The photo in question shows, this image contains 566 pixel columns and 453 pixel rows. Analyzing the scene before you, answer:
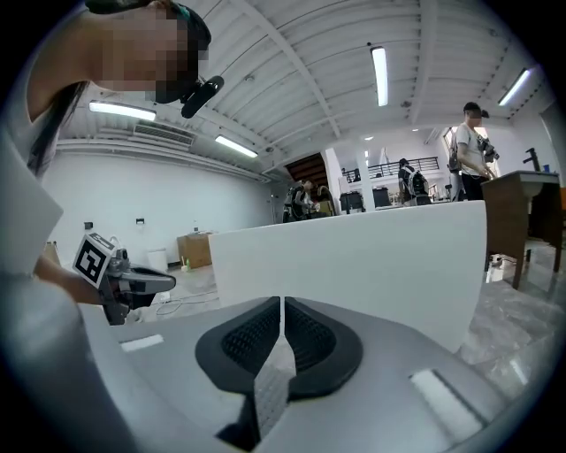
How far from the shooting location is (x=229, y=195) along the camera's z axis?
12.265 ft

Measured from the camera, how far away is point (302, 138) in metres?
3.016

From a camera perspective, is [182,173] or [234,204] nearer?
[182,173]

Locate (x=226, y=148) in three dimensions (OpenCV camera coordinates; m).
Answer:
(-1.453, -2.063, 2.956)

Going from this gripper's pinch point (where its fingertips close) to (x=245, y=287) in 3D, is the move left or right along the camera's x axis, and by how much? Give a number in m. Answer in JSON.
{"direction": "left", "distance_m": 0.198}

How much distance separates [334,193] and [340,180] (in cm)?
122.6

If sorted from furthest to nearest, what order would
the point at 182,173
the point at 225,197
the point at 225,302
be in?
the point at 225,197 > the point at 182,173 > the point at 225,302

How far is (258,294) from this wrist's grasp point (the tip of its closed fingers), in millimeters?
583

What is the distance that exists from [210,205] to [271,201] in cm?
256.1

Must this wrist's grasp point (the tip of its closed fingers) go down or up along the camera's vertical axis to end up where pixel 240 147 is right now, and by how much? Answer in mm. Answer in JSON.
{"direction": "up", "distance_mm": 1836}

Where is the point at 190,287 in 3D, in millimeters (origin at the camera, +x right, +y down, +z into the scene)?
(-1023, 644, 1227)

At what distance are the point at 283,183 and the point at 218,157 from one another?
9.773ft

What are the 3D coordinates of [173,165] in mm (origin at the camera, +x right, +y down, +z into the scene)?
(-2603, -1520, 2460)

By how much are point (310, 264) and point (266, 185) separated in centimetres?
508.3

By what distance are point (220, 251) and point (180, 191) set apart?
2929 millimetres

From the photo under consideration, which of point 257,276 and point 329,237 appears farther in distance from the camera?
point 257,276

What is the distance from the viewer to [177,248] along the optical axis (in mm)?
2496

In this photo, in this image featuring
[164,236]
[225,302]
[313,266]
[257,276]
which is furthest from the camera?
[164,236]

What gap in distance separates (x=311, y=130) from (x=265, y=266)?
11.127ft

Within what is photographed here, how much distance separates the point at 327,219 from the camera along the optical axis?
0.419m

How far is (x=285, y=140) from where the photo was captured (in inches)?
119.99

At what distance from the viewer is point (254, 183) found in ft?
15.085

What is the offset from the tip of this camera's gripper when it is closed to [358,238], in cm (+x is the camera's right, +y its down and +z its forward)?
(23.0, -2.6, 26.3)

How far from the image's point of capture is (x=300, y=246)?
1.567ft

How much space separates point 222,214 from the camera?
3509 mm

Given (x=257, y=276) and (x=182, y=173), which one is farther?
(x=182, y=173)

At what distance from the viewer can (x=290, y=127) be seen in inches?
102.31
